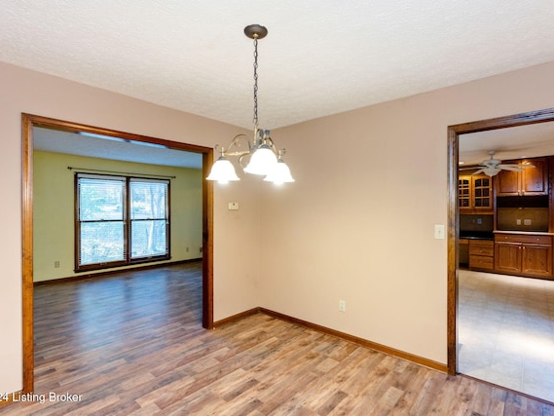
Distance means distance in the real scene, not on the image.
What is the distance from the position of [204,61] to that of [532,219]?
7479 mm

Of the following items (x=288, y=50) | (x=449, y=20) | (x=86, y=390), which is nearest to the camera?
(x=449, y=20)

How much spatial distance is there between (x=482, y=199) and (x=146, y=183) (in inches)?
308

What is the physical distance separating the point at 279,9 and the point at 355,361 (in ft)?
9.43

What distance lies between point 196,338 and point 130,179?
4.71 metres

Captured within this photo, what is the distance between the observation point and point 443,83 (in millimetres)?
2517

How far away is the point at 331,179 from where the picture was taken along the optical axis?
3.40m

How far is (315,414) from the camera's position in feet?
6.88

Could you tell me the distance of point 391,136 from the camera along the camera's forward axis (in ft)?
9.58

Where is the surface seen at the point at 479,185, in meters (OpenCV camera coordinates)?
(4.70, -0.52, 6.83)

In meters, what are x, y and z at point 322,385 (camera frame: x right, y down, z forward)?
(0.38, 1.45, 2.44)

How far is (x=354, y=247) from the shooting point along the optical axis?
319cm

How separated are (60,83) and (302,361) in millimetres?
3192

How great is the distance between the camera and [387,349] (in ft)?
9.67

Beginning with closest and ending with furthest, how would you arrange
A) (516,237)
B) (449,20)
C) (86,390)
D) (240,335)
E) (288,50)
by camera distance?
1. (449,20)
2. (288,50)
3. (86,390)
4. (240,335)
5. (516,237)

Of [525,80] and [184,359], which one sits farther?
[184,359]

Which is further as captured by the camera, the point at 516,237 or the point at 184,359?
the point at 516,237

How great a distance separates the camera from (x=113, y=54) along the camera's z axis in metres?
2.10

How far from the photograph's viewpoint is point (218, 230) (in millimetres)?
3668

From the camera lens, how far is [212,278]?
11.9 ft

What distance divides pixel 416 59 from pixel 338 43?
0.63 m

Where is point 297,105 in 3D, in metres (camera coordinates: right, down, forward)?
(0.22, -1.06, 3.10)
